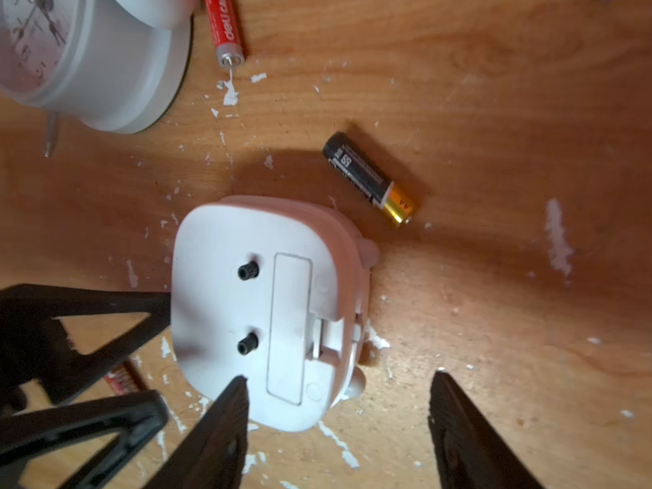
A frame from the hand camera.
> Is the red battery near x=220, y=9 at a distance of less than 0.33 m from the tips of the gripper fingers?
Yes
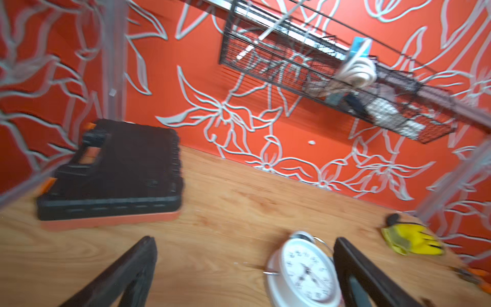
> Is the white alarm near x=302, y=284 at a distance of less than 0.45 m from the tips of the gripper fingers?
Yes
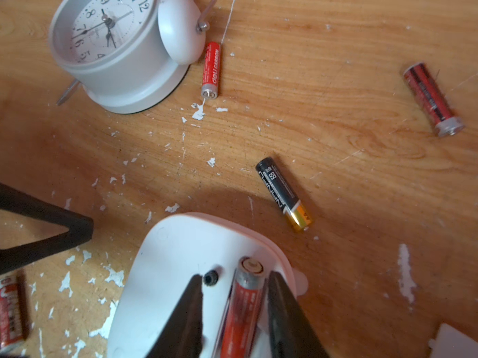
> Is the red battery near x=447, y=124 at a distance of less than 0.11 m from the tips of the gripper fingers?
No
